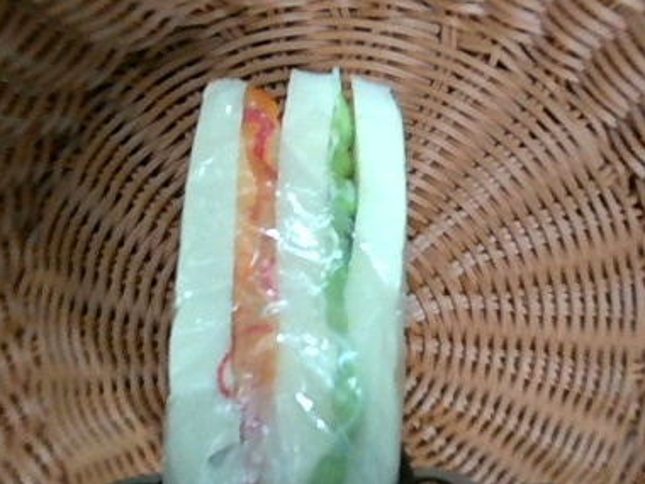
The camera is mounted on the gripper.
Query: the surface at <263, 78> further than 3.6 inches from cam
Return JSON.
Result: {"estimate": true}
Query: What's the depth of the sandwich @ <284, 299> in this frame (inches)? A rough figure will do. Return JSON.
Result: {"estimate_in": 5}
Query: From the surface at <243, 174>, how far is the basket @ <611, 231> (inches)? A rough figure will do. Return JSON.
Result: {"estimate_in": 5}
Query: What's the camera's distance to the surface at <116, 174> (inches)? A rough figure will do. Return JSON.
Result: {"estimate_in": 9}
